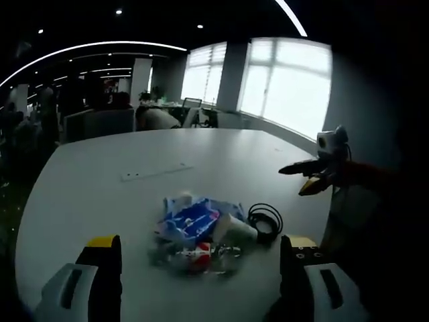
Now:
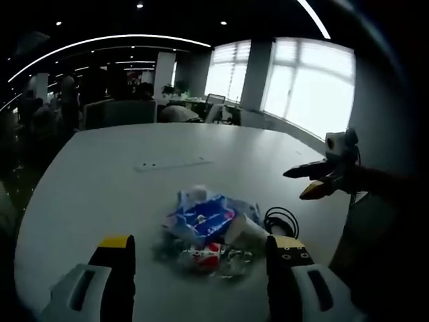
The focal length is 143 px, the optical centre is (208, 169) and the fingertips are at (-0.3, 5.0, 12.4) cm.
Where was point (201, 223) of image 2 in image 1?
[189, 226]
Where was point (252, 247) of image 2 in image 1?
[239, 242]
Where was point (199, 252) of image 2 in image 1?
[191, 252]
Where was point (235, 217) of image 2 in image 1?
[220, 216]
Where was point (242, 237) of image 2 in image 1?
[228, 234]
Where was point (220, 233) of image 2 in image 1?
[208, 233]
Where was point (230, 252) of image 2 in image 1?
[220, 249]
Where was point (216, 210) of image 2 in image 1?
[202, 213]
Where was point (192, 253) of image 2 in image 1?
[185, 254]
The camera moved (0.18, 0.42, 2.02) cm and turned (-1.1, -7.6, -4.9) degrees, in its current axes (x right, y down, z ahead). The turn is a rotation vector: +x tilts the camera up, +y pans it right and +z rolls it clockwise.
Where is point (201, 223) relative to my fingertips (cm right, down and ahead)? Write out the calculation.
In image 1: (189, 226)
Lens distortion: small
With the camera's turn undone = (189, 226) rotated by (1.1, 7.6, 4.9) degrees = (204, 221)
Disparity in x = 204 - 201 = 3 px, too small to triangulate
Depth ~ 23.0 cm
Right of the camera ~ -1.2 cm
Down from the camera ~ 9.2 cm
From the fingertips = (right, down, depth) - fingertips = (-1.2, 9.2, 23.0) - (-0.3, 5.0, 12.4) = (-0.9, 4.2, 10.6) cm
Between the fingers? no
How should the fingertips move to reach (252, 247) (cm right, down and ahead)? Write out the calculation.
In image 1: (239, 242)
Lens distortion: too large to triangulate
Depth ~ 24.1 cm
Right of the camera ~ 8.6 cm
Down from the camera ~ 15.3 cm
From the fingertips = (right, down, depth) - fingertips = (8.6, 15.3, 24.1) - (-0.3, 5.0, 12.4) = (8.9, 10.3, 11.7) cm
Between the fingers? no
